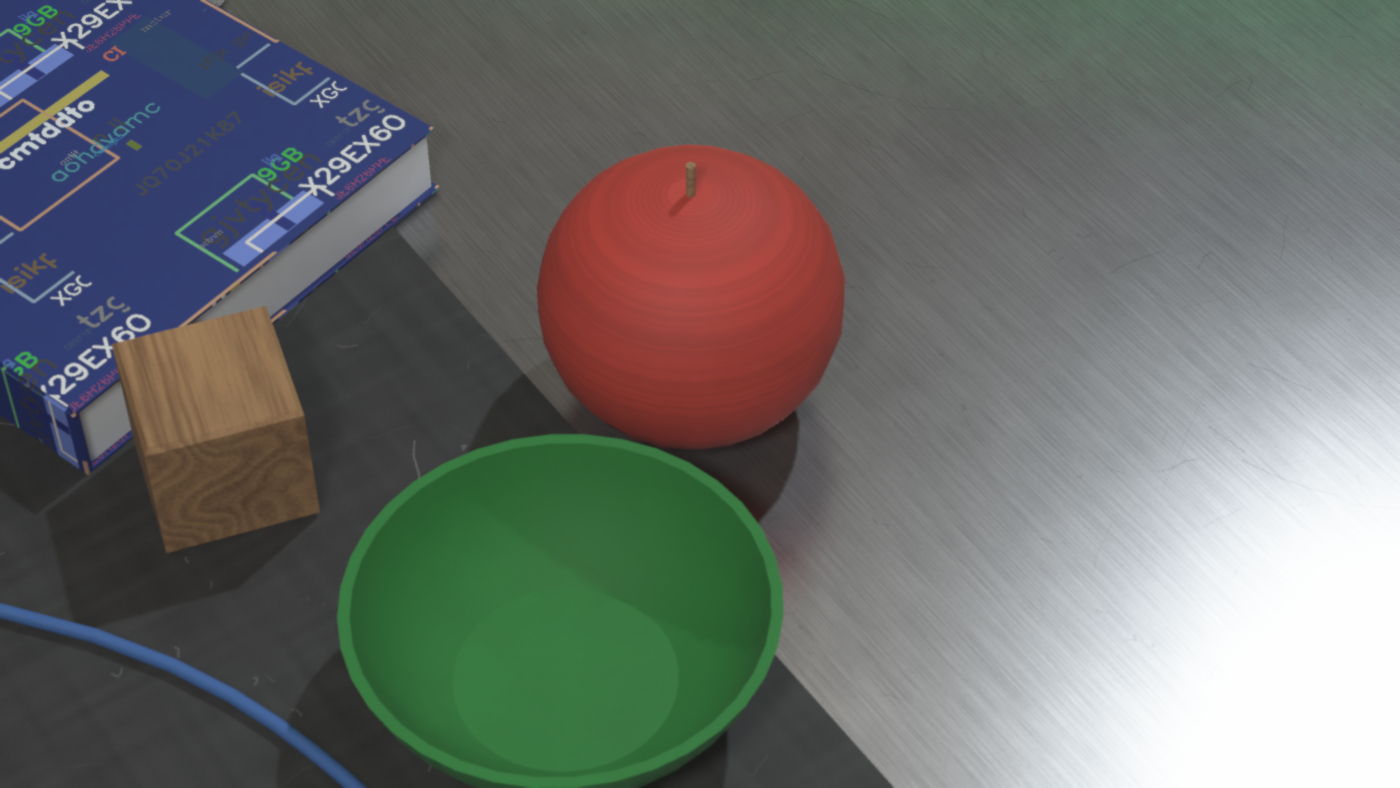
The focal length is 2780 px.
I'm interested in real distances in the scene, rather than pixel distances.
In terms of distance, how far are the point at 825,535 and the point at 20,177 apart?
257 mm

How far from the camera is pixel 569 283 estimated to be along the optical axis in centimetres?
72.4

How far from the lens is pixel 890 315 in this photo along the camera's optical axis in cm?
79.9

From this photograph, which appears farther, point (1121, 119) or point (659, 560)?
point (1121, 119)

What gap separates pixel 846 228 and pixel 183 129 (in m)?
0.197

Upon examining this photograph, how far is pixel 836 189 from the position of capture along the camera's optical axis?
83.4cm

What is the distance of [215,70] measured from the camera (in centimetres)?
83.2

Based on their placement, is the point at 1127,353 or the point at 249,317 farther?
the point at 1127,353

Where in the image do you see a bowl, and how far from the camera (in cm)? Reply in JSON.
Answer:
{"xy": [561, 613], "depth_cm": 72.0}

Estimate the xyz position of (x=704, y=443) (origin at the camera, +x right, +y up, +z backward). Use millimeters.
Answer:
(1, -13, -739)

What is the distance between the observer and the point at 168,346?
2.402 ft

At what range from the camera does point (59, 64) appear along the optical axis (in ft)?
2.734

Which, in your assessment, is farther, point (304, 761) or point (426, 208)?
point (426, 208)

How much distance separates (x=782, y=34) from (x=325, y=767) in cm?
30.7

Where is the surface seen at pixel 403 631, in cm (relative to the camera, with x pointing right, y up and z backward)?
(-7.5, -6.0, -70.3)

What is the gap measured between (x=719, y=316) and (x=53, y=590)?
190 millimetres

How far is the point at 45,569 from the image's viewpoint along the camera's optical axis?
73.5cm

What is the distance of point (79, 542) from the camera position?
0.741m
